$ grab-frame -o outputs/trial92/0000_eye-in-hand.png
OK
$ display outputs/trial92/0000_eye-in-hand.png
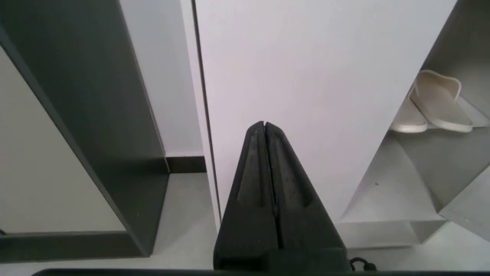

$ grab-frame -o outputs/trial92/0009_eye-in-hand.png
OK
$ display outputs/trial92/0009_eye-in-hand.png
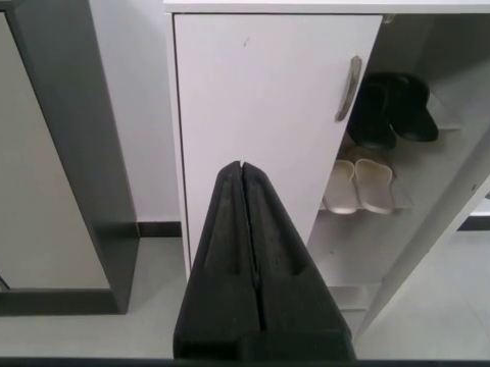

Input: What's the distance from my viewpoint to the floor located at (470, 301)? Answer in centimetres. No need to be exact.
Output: 113 cm
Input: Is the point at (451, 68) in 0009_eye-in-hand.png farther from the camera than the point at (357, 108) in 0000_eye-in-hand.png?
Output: yes
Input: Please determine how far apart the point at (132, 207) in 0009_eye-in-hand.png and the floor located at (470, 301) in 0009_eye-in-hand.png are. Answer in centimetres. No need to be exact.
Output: 113 cm
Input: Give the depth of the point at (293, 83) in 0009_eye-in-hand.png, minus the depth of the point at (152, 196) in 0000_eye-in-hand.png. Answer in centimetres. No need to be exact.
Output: -19 cm
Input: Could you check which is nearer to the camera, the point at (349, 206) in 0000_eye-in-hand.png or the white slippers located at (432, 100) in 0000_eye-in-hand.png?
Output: the white slippers located at (432, 100) in 0000_eye-in-hand.png
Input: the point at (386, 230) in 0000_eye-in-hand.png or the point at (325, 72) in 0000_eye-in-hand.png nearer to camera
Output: the point at (325, 72) in 0000_eye-in-hand.png
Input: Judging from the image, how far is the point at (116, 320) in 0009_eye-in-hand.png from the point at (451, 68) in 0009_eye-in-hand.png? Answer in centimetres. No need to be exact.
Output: 104 cm
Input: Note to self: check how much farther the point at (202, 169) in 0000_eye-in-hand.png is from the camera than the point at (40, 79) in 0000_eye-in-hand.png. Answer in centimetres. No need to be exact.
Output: 55 cm
